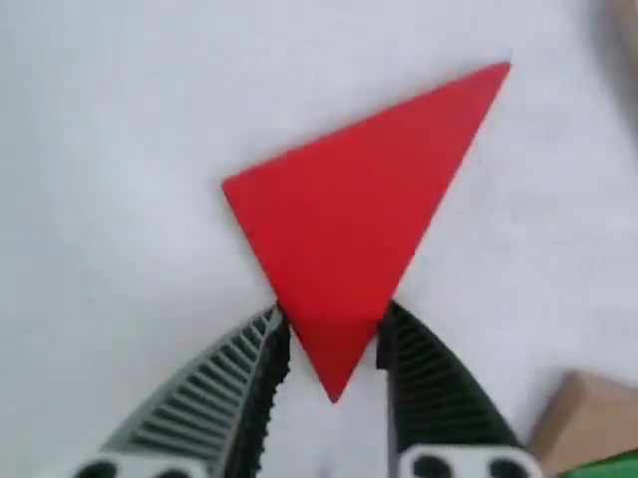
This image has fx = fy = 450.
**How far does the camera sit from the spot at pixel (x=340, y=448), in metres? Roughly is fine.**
Looks like 0.14 metres.

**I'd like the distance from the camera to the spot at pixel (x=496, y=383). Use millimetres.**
It's about 132 millimetres away.

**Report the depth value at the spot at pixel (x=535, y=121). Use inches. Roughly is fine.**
4 inches or so.

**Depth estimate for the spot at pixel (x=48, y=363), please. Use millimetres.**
Estimated at 131 millimetres.

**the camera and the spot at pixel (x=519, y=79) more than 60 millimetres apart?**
Yes.

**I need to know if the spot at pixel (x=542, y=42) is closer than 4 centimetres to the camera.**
No.

